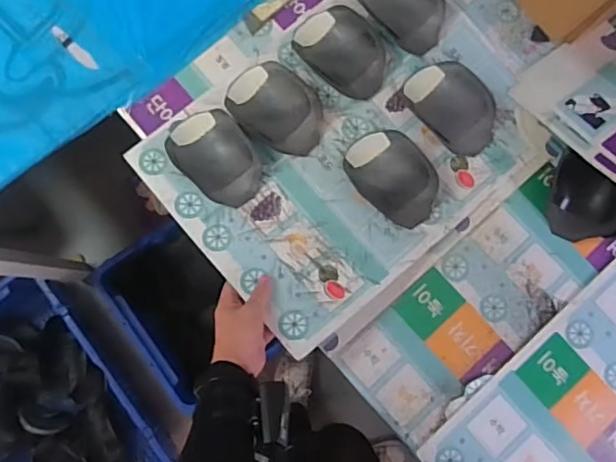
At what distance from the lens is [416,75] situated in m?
0.823

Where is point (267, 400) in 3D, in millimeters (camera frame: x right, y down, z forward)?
(-46, 191, 612)

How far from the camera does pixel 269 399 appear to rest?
0.613 meters

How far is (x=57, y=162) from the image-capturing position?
147.7 cm

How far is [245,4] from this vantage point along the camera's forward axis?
842 millimetres

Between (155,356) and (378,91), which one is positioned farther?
(155,356)

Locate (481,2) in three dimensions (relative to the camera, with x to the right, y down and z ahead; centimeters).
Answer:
(27.3, -36.1, 85.8)

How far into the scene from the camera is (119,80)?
81.5 centimetres

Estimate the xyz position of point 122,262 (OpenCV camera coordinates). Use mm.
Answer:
(-483, 83, 1413)

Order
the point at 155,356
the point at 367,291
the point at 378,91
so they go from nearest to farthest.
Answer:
the point at 367,291 < the point at 378,91 < the point at 155,356

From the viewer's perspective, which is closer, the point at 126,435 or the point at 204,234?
the point at 204,234

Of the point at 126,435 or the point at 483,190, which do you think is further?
the point at 126,435

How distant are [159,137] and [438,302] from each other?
0.477 m

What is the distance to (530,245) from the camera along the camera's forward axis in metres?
0.814

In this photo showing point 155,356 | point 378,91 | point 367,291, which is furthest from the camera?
point 155,356

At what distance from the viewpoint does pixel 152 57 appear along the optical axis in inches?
32.35

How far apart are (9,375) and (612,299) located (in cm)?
135.9

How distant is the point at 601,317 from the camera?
811 millimetres

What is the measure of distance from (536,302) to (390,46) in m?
0.443

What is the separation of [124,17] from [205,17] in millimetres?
123

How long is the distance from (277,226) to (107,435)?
3.219ft

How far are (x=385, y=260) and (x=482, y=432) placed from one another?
0.926 ft

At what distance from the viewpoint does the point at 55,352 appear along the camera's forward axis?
1441 mm
